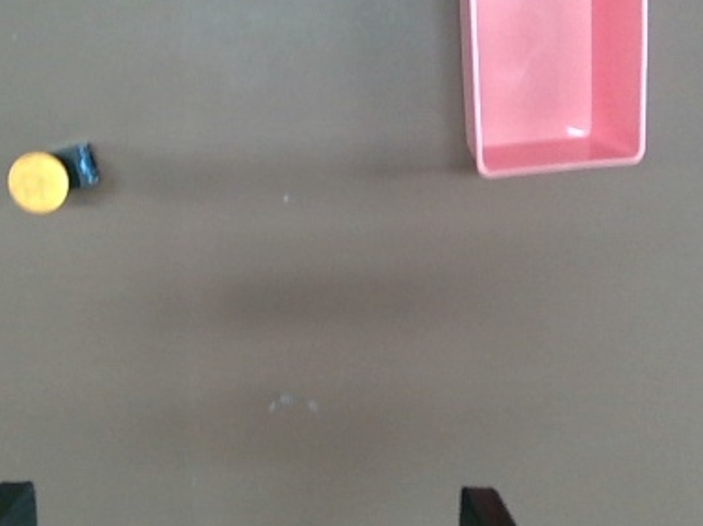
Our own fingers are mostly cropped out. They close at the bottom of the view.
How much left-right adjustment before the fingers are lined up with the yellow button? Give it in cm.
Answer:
16.1 centimeters left.
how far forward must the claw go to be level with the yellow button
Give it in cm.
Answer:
31.5 centimeters.
